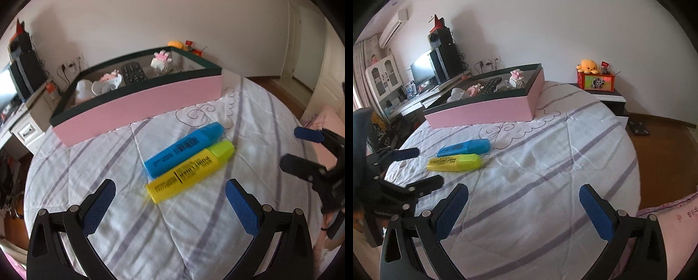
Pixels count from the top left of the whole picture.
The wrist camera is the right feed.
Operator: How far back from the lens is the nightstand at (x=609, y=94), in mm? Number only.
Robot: 869
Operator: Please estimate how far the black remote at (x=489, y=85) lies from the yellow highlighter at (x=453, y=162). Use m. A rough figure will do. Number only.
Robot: 0.24
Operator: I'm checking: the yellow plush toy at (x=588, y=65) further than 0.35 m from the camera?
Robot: yep
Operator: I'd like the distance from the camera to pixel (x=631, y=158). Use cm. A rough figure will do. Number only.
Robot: 12
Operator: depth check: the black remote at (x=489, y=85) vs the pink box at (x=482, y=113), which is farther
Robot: black remote
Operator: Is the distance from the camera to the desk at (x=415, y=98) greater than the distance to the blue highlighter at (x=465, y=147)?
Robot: yep
